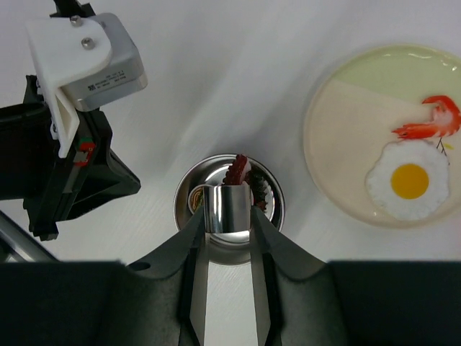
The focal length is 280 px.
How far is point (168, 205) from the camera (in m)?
0.369
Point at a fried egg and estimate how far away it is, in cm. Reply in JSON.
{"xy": [407, 182], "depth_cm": 31.2}
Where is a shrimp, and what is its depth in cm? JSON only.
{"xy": [444, 124], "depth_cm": 30.4}
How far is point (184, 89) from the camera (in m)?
0.363
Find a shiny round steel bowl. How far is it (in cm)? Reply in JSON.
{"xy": [229, 249], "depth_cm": 34.0}
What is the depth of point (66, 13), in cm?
14.3
